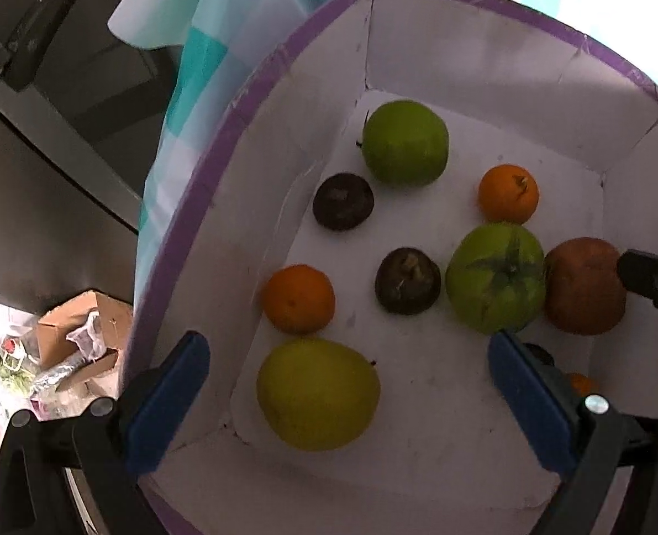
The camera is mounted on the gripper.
How far off is the green tomato at (496, 284) from whoever took this picture? approx. 0.163 m
What distance separates the spot at (583, 284) from the camera? approx. 0.161 m
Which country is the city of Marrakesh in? Marrakesh is in Morocco.
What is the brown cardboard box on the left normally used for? It is normally used for storing or shipping things.
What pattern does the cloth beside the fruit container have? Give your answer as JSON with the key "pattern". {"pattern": "checked"}
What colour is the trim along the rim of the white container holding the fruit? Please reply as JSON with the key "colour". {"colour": "purple"}
